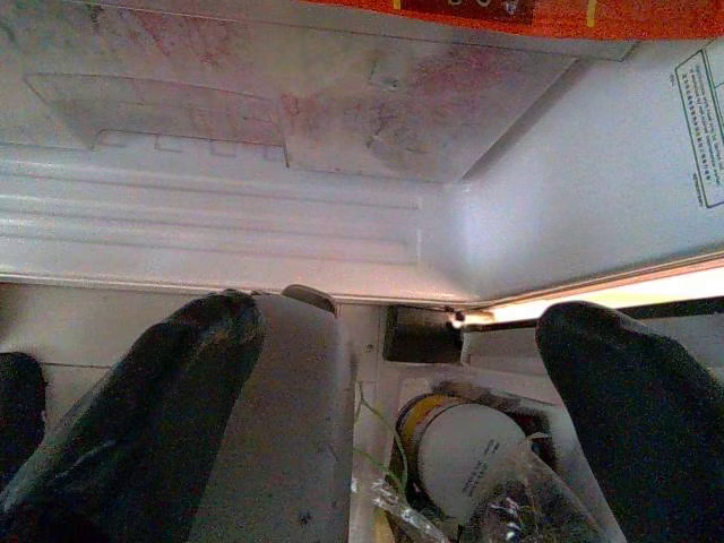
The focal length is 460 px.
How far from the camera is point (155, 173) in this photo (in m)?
0.420

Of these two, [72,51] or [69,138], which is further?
[69,138]

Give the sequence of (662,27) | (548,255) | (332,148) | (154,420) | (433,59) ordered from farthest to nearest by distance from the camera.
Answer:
(332,148), (548,255), (433,59), (662,27), (154,420)

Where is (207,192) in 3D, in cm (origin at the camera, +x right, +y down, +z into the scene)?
(-14.3, -6.7, 42.4)

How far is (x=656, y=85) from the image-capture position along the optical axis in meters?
0.210

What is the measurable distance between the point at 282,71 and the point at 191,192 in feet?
0.619

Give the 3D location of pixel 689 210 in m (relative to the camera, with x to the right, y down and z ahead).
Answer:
(0.142, -0.024, 0.200)

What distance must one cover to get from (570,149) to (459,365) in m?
0.297

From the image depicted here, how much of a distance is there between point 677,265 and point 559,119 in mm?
126

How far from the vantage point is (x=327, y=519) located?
0.099m

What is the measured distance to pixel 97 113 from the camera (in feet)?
1.187

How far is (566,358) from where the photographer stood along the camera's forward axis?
94 millimetres

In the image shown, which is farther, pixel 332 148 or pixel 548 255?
pixel 332 148

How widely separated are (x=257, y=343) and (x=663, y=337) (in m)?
0.077

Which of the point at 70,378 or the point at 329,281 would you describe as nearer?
the point at 329,281

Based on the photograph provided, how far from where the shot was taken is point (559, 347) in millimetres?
97

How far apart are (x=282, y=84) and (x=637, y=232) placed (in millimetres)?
222

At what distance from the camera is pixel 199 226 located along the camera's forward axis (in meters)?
0.422

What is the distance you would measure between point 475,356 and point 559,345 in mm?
386

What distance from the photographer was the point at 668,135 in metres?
0.206

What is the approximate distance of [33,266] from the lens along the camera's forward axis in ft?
1.325

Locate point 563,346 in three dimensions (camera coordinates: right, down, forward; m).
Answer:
(0.041, 0.017, 0.095)

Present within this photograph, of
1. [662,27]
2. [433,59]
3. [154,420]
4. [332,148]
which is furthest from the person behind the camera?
[332,148]
